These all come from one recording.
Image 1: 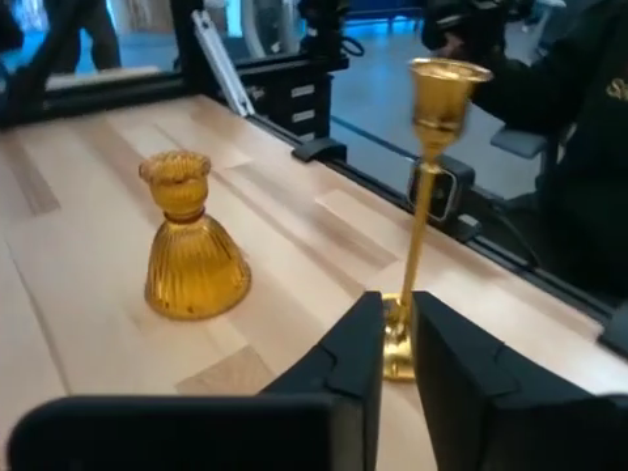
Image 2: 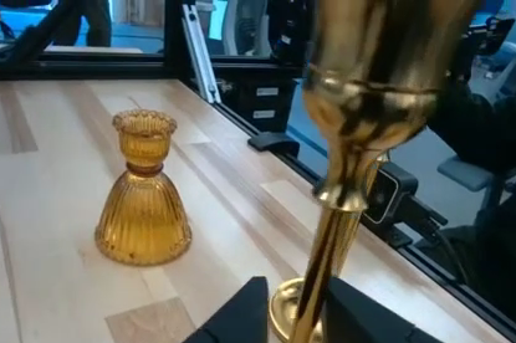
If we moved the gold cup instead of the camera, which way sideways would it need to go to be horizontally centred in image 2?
Left
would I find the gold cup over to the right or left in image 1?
Left
